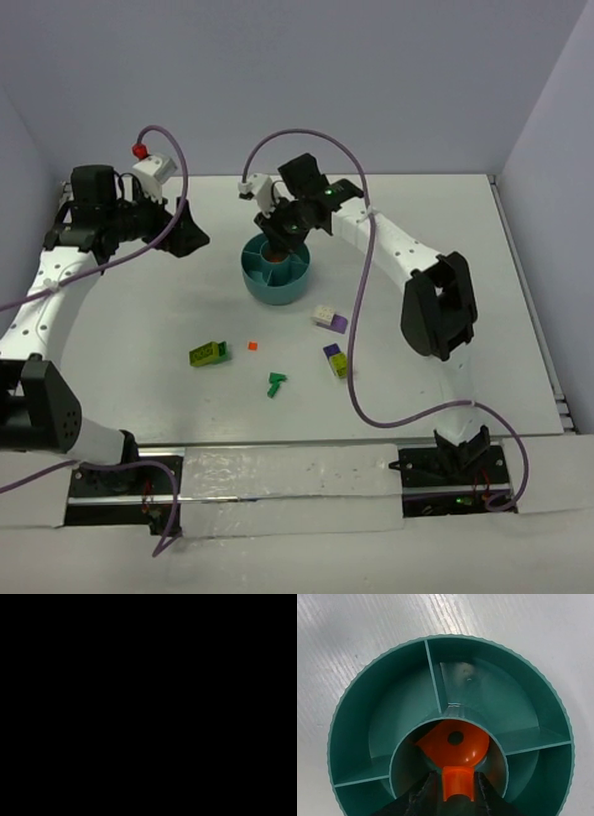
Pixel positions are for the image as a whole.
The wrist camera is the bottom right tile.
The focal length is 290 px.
The straight-line distance between the gripper tips and the teal bowl at x=372, y=721 is 12 centimeters.
